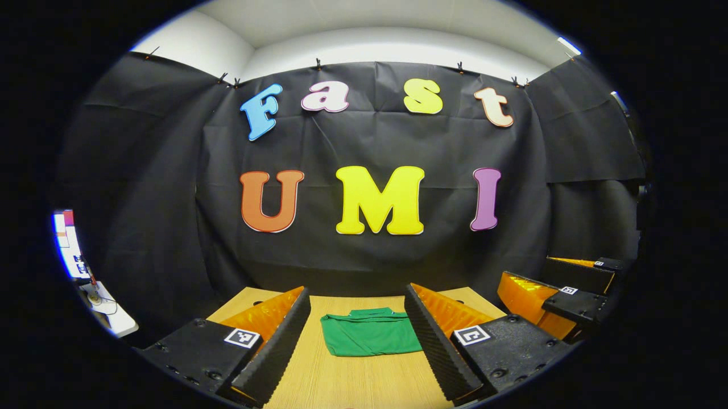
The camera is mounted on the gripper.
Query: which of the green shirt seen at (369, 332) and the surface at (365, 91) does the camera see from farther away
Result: The surface at (365, 91).
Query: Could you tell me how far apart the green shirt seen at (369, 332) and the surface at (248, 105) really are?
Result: 1279 millimetres.
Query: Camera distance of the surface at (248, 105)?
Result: 681 millimetres.
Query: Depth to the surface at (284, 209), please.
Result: 698 millimetres.
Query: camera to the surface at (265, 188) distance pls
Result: 700 millimetres.
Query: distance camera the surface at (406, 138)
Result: 697 millimetres.
